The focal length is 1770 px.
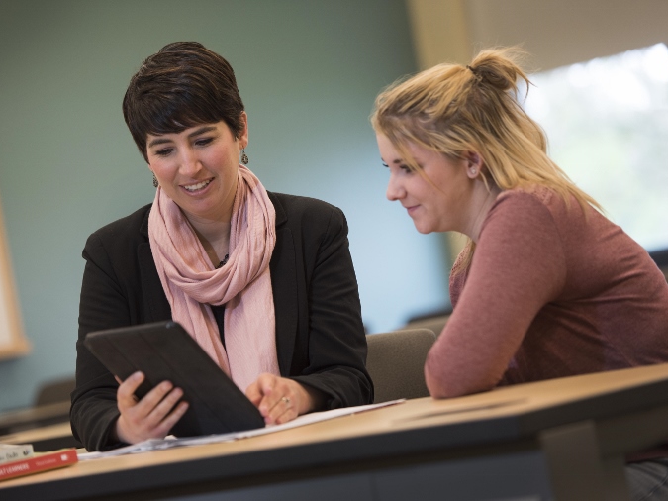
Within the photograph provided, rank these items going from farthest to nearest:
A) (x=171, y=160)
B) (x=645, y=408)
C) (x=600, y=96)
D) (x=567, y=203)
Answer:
(x=600, y=96)
(x=171, y=160)
(x=567, y=203)
(x=645, y=408)

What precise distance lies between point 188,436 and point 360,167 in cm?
788

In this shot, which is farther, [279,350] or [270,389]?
[279,350]

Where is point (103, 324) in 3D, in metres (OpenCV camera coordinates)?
(-0.53, 0.17, 4.05)

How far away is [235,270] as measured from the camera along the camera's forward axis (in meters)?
4.03

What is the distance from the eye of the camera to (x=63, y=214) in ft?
34.9

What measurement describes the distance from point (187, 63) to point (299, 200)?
1.91ft

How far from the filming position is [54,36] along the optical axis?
35.1ft

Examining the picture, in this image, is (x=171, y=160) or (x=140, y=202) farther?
(x=140, y=202)

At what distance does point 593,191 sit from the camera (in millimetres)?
10058

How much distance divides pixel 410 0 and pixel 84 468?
27.8 ft

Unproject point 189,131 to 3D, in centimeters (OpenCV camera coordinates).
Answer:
(-32, -27, 396)

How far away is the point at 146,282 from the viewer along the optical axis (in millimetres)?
4194

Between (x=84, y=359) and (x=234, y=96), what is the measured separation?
710 mm

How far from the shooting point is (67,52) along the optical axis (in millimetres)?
10692

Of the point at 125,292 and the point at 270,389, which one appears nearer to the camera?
the point at 270,389

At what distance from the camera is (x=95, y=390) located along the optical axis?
12.6 feet

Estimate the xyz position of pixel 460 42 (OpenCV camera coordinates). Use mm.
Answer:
(750, -1233, 10492)

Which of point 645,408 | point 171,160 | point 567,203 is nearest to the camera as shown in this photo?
point 645,408

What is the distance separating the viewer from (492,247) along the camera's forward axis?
2.86 m

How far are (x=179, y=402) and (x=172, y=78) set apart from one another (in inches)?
40.1

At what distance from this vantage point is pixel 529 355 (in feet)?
10.4

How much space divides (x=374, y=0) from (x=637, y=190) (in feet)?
7.64
